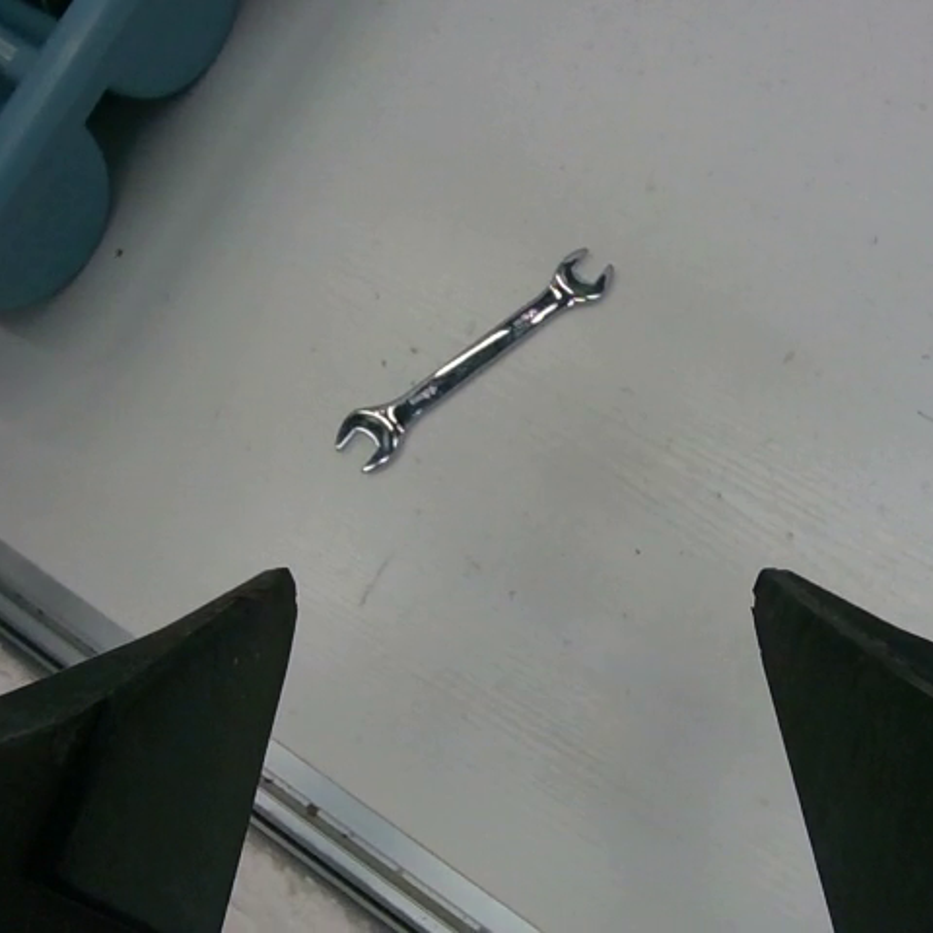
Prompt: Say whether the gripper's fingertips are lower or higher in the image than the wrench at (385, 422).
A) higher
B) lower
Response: B

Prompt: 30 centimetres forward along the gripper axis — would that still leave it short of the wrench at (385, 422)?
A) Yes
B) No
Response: B

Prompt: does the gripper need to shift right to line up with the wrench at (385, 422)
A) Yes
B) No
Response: B

